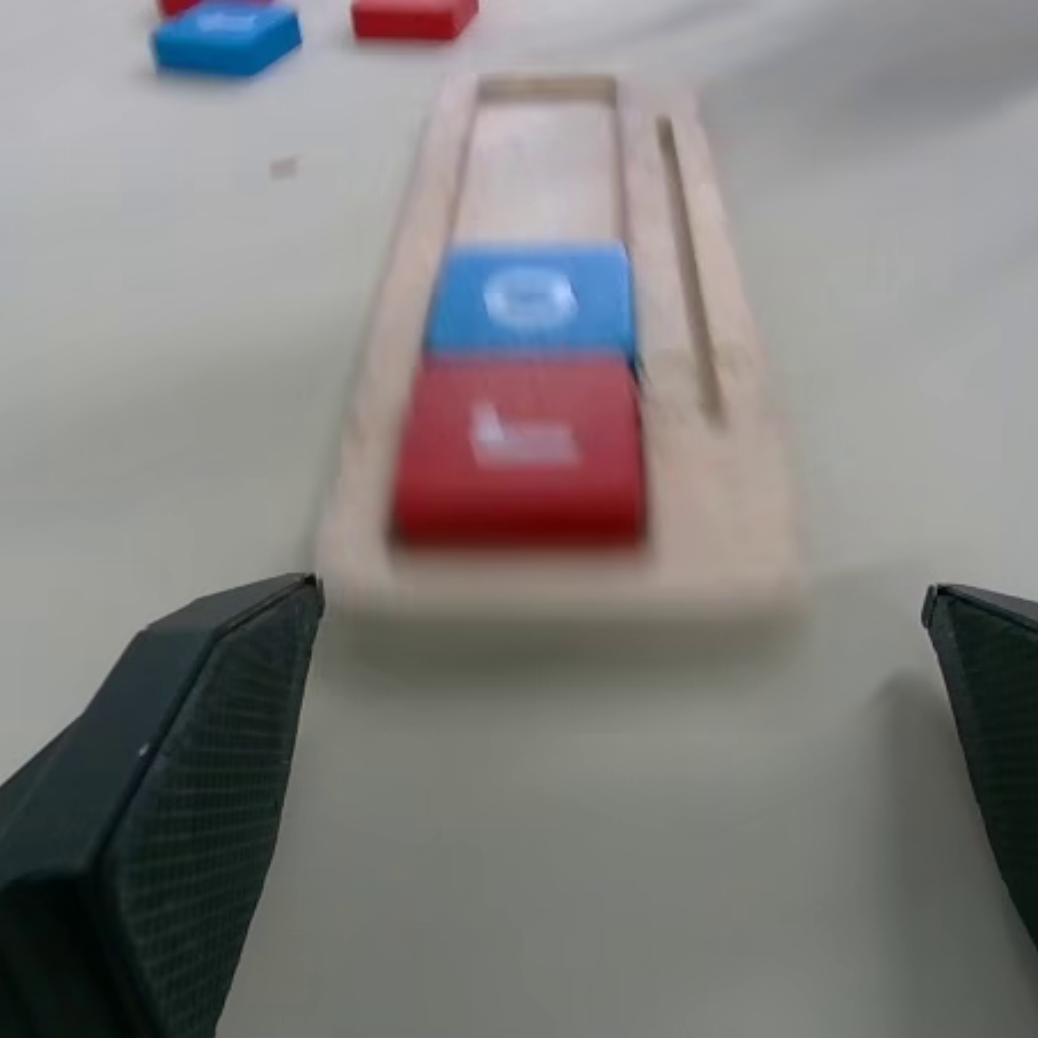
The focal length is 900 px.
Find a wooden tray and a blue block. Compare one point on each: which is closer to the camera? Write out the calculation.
Wooden tray: at (557, 576), depth: about 10.1 cm
Blue block: at (532, 301), depth: about 12.7 cm
Compare the depths: 10.1 < 12.7
Answer: wooden tray
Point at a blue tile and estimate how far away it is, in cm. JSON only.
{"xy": [230, 35], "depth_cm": 23.4}
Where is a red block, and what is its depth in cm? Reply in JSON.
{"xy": [519, 450], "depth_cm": 10.5}
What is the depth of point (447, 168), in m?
0.18
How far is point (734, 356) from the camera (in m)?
0.12
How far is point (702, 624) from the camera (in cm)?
10.0
